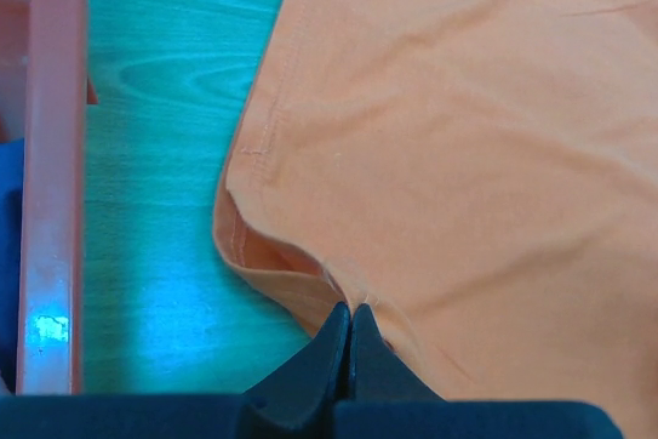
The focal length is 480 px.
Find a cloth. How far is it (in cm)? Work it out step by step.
Pixel: (1, 159)
Endpoints: (3, 144), (3, 377)
Apparent size = 377 - 144 = 233 px
Actual size ≈ 7.2 cm
Distance = focal length · actual size / apparent size = 480 · 7.2 / 233 = 14.8 cm
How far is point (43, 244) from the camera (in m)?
0.130
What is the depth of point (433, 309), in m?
0.249
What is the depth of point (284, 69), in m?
0.251
